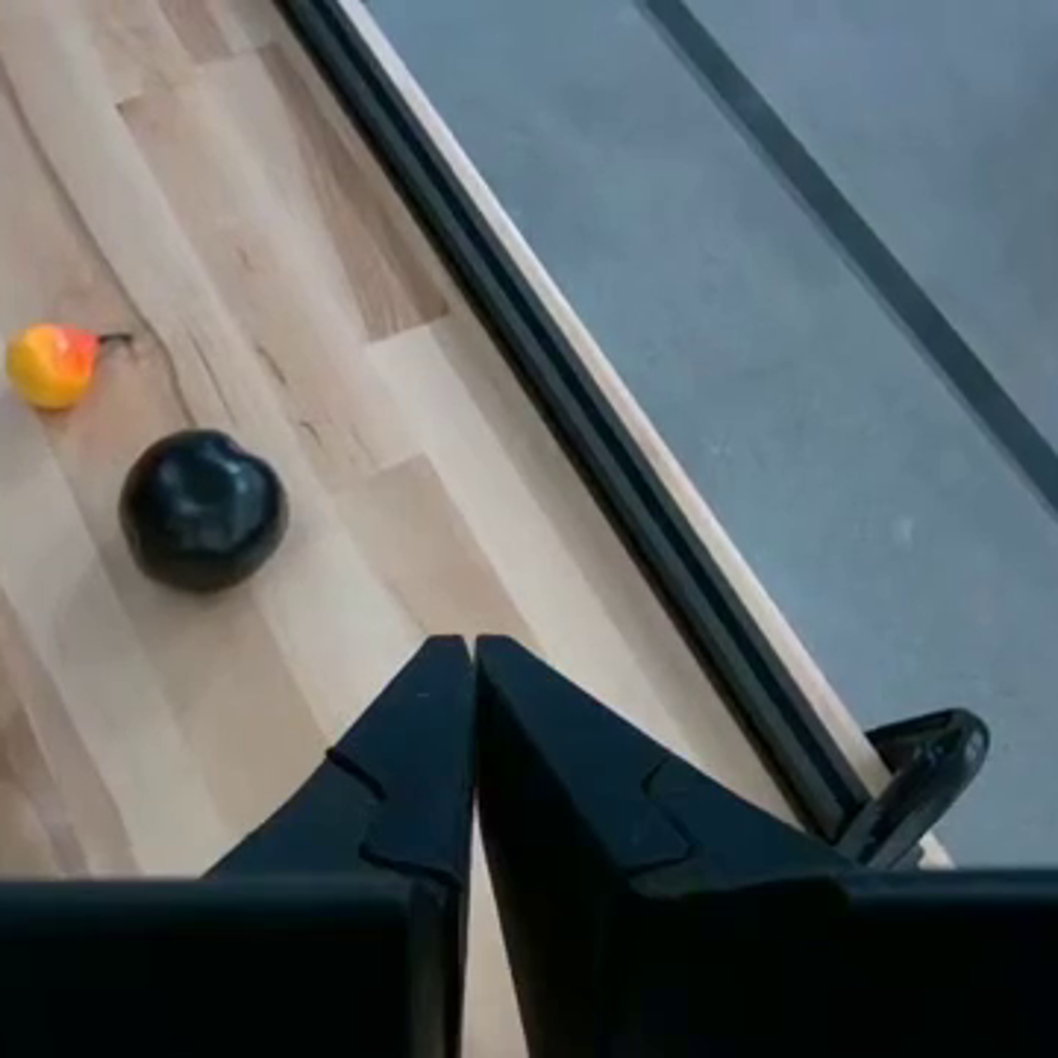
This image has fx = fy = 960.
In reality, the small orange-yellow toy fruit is 3.2 cm wide.
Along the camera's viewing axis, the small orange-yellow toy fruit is 35.4 cm out.
